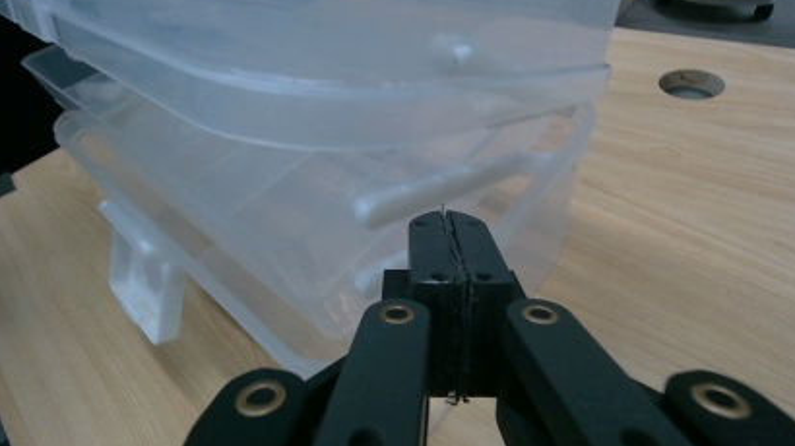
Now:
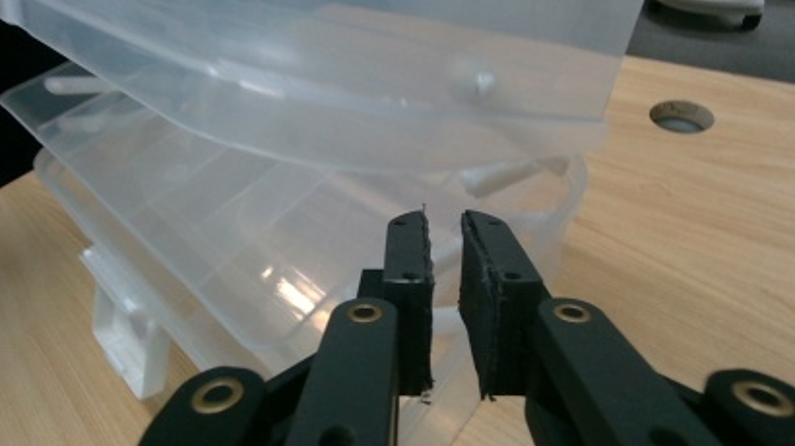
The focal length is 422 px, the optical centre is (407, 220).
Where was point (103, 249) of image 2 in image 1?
[120, 199]
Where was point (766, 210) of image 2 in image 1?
[780, 168]
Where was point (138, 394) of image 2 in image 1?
[154, 341]
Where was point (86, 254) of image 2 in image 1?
[103, 205]
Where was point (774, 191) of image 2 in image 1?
[787, 150]
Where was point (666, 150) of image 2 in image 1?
[675, 115]
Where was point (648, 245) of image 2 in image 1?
[659, 203]
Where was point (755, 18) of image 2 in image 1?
[767, 8]
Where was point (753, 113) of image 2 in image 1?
[765, 78]
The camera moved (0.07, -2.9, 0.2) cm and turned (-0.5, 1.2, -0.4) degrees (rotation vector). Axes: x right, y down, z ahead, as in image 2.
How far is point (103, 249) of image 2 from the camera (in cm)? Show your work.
Match in image 1: (120, 199)
Lens distortion: small
Without the rotation = (120, 199) rotated by (0.5, -1.2, 0.4) degrees = (107, 193)
Disparity in y = 193 - 249 = -56 px
Pixels from centre = 193 - 220 = -27 px
Depth = (focal length · move down - pixels from centre · move ahead) / disparity = (422 · (-2.9) - (-27) · 0.2) / (-56) = (-1223.8 - (-5.4)) / (-56) = -1218.4 / (-56) = 21.8 cm
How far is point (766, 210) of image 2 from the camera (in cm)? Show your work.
Match in image 1: (780, 168)
Lens distortion: small
Without the rotation = (780, 168) rotated by (0.5, -1.2, 0.4) degrees = (765, 168)
Disparity in y = 168 - 210 = -42 px
Pixels from centre = 168 - 220 = -52 px
Depth = (focal length · move down - pixels from centre · move ahead) / disparity = (422 · (-2.9) - (-52) · 0.2) / (-42) = (-1223.8 - (-10.4)) / (-42) = -1213.4 / (-42) = 28.9 cm
